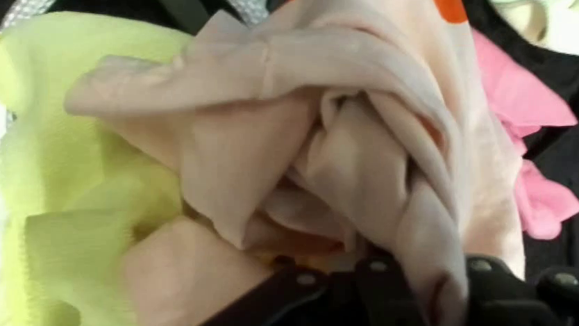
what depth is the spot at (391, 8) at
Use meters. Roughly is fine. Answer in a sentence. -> The camera is separated from the spot at (391, 8) by 0.15 m.
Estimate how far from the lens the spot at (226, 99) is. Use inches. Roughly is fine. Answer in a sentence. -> The camera is separated from the spot at (226, 99) by 6 in.
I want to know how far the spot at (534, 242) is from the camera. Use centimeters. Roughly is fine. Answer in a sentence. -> The range from the camera to the spot at (534, 242) is 44 cm.
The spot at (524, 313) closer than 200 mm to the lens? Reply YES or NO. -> YES
